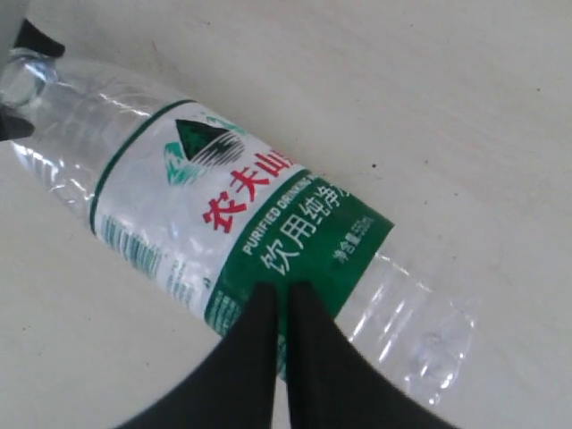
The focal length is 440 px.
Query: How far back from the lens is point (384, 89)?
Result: 18.3 centimetres
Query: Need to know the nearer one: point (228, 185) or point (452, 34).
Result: point (228, 185)
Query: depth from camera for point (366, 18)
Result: 18.3 centimetres
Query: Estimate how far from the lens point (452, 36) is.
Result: 17.5 centimetres
